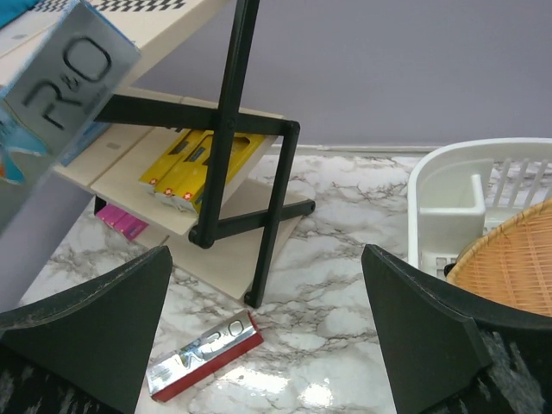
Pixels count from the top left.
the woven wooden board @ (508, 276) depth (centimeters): 45.7
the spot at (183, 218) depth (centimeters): 44.4
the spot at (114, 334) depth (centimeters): 9.8
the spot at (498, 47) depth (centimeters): 53.8
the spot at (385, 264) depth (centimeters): 11.8
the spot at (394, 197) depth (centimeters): 66.2
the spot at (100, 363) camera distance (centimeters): 9.1
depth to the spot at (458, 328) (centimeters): 7.1
